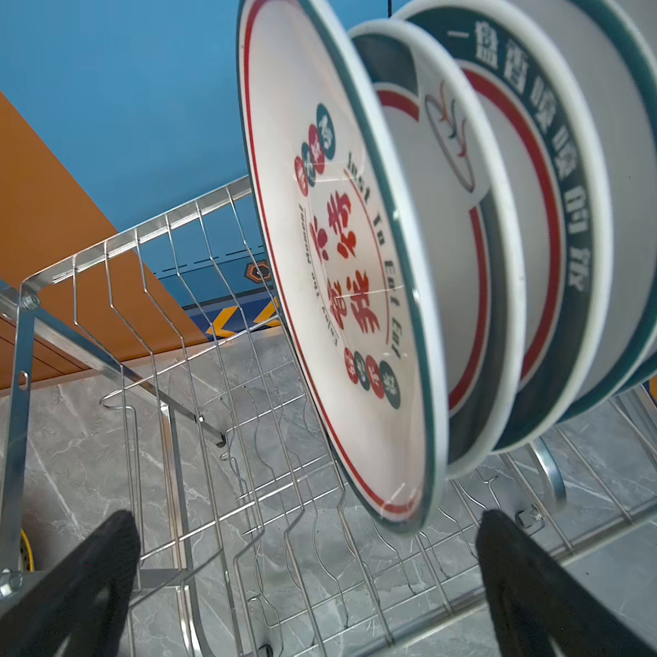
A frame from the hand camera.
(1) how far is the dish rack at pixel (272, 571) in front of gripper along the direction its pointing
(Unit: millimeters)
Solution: I'd say 202 mm.
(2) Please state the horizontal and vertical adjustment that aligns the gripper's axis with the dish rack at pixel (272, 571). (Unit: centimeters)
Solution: It's 5.1 cm left and 34.9 cm down.
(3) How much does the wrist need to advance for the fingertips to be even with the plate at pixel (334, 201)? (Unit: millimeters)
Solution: 91 mm or so.
